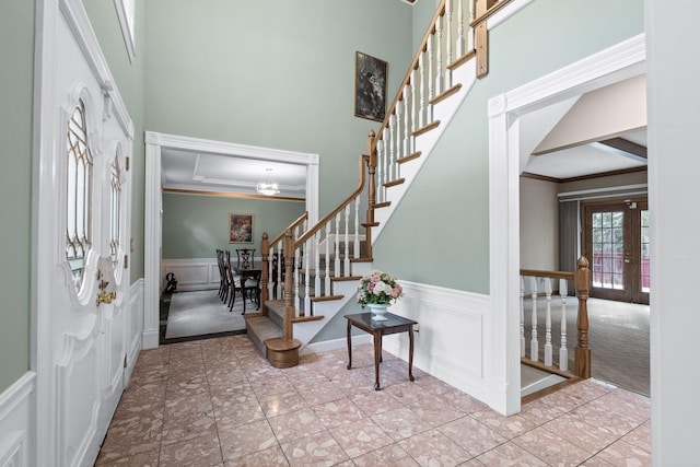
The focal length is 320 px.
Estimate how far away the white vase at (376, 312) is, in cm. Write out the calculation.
Opposite edges: (367, 305), (389, 305)
Actual span ≈ 20.5 cm
Span in the image = 389 - 367 = 22 px
Depth = focal length × actual span / span in the image = 320 × 20.5 / 22 = 298.2 cm
